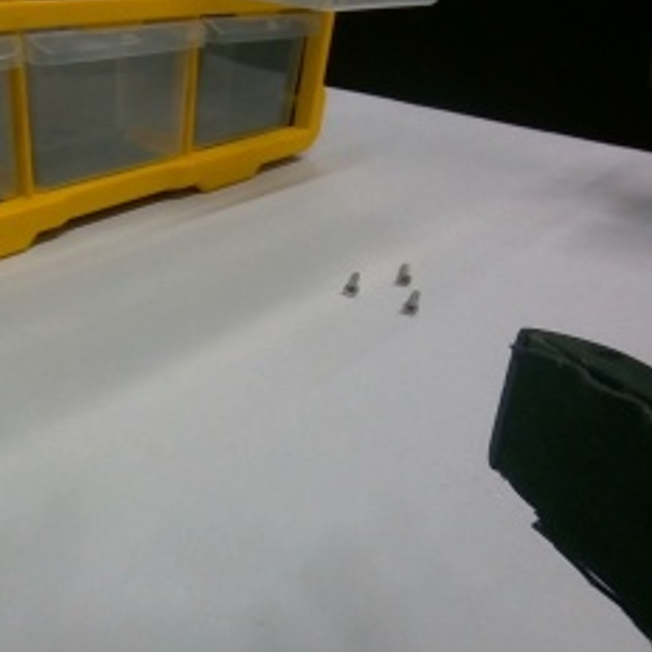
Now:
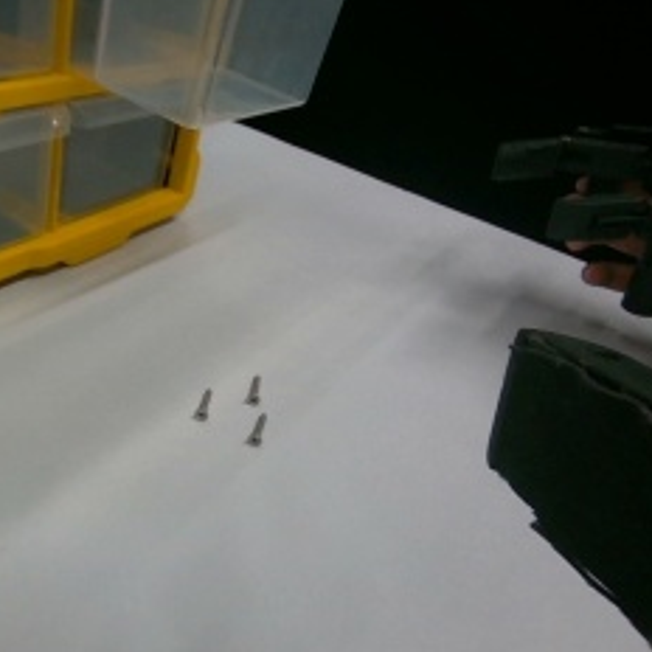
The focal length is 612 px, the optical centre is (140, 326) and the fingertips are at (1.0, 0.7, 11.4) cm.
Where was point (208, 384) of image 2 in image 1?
[354, 269]
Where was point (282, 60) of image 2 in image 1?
out of view
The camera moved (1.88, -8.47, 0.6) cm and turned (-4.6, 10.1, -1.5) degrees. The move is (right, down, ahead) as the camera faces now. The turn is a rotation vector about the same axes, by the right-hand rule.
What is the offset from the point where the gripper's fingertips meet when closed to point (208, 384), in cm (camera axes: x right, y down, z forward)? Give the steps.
Match in image 1: (354, 269)
Lens distortion: small
Corrected for the turn = (354, 269) rotated by (4.6, -10.1, 1.5) degrees = (242, 227)
Disparity in y = 227 - 384 = -157 px
Pixels from centre = 227 - 326 = -99 px
Depth = (focal length * move down - pixels from centre * move ahead) / disparity = (612 * (-8.47) - (-99) * 0.6) / (-157) = (-5183.64 - (-59.4)) / (-157) = -5124.24 / (-157) = 32.6 cm
Right of the camera = (x - centre x) * depth / focal length = (208 - 140) * 32.6 / 612 = 3.6 cm
Down from the camera = (y - centre y) * depth / focal length = (384 - 326) * 32.6 / 612 = 3.1 cm
Offset = (right, down, depth) - fingertips = (3.6, 3.1, 32.6) - (1.0, 0.7, 11.4) = (2.6, 2.4, 21.2) cm
Between the fingers? no
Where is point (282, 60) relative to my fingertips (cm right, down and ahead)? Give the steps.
Match in image 1: out of view, so can't triangulate
Depth: about 31.4 cm
Right of the camera: about 7.3 cm
Down from the camera: about -13.8 cm
Offset = (right, down, depth) - fingertips = (7.3, -13.8, 31.4) - (1.0, 0.7, 11.4) = (6.3, -14.5, 20.0) cm
Between the fingers? no
